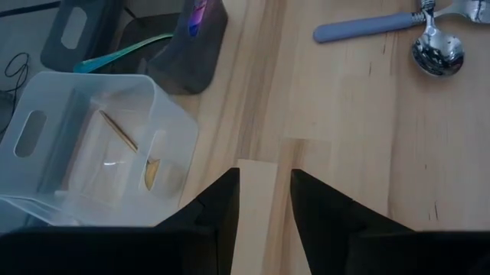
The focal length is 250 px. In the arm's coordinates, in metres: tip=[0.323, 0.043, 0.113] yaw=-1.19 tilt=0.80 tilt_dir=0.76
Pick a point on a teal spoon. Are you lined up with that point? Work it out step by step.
Teal spoon: at (87, 66)
Going straight down, the gripper lands at: (308, 210)
Offset right in the image: about -0.251 m
Offset up in the image: about 0.182 m
Image right, in the arm's axes = (cos(yaw), sin(yaw)) = (cos(-1.19), sin(-1.19)) = (0.372, -0.928)
Image up, in the arm's axes = (-sin(yaw), cos(yaw)) = (0.928, 0.372)
Move = offset right * image right + offset up * image up = -0.251 * (0.372, -0.928) + 0.182 * (0.928, 0.372) = (0.076, 0.301) m
Goal = tip + move = (0.323, 0.043) + (0.076, 0.301) = (0.399, 0.344) m
Distance to move = sqrt(0.076^2 + 0.301^2) = 0.310 m
Lined up (within 0.02 m)? 0.310 >= 0.02, so no
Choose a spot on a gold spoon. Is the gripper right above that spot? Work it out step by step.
Gold spoon: at (151, 163)
Going straight down, the gripper lands at: (308, 210)
Offset right in the image: about -0.122 m
Offset up in the image: about 0.039 m
Image right, in the arm's axes = (cos(yaw), sin(yaw)) = (cos(-1.19), sin(-1.19)) = (0.372, -0.928)
Image up, in the arm's axes = (-sin(yaw), cos(yaw)) = (0.928, 0.372)
Move = offset right * image right + offset up * image up = -0.122 * (0.372, -0.928) + 0.039 * (0.928, 0.372) = (-0.009, 0.128) m
Goal = tip + move = (0.323, 0.043) + (-0.009, 0.128) = (0.314, 0.171) m
Distance to move = sqrt((-0.009)^2 + 0.128^2) = 0.128 m
Lined up (within 0.02 m)? 0.128 >= 0.02, so no
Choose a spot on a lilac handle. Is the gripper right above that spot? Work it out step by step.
Lilac handle: at (339, 30)
Going straight down, the gripper lands at: (308, 210)
Offset right in the image: about 0.049 m
Offset up in the image: about 0.167 m
Image right, in the arm's axes = (cos(yaw), sin(yaw)) = (cos(-1.19), sin(-1.19)) = (0.372, -0.928)
Image up, in the arm's axes = (-sin(yaw), cos(yaw)) = (0.928, 0.372)
Move = offset right * image right + offset up * image up = 0.049 * (0.372, -0.928) + 0.167 * (0.928, 0.372) = (0.173, 0.017) m
Goal = tip + move = (0.323, 0.043) + (0.173, 0.017) = (0.496, 0.060) m
Distance to move = sqrt(0.173^2 + 0.017^2) = 0.174 m
Lined up (within 0.02 m)? 0.174 >= 0.02, so no
